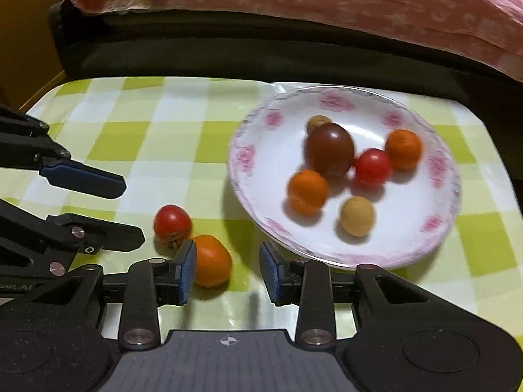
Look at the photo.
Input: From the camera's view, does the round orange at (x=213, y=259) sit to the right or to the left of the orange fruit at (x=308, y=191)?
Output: Left.
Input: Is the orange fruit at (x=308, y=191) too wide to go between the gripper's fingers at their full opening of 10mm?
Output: Yes.
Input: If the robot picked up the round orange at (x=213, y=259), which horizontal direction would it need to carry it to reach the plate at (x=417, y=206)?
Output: Right.
